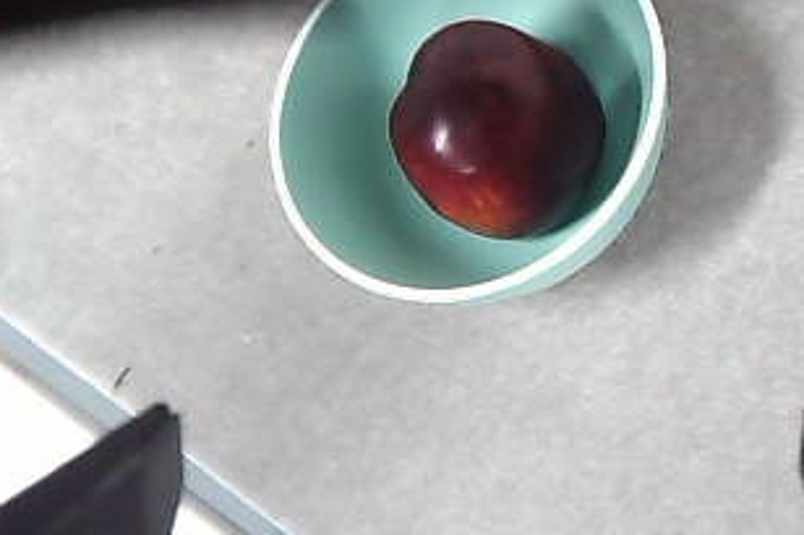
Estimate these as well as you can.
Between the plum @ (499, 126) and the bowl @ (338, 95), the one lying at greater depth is the bowl.
